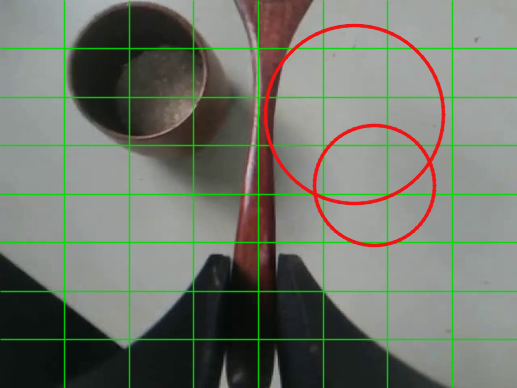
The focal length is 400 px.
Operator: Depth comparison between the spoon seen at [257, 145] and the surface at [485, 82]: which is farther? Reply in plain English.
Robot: It would be the surface at [485, 82].
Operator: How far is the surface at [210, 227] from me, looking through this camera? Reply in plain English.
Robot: Close to 26.0 cm.
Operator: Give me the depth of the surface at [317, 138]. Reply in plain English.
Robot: The camera is 25.9 cm from the surface at [317, 138].
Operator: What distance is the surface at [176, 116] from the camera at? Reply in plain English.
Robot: Somewhere near 23.0 cm.
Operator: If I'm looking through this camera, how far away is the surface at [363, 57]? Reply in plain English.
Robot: About 26.1 cm from the camera.
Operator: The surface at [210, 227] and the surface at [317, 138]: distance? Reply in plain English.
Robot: My estimate is 9.1 cm.
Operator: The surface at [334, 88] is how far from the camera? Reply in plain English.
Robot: Estimated at 26.0 cm.
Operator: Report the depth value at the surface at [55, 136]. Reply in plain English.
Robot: Estimated at 26.6 cm.
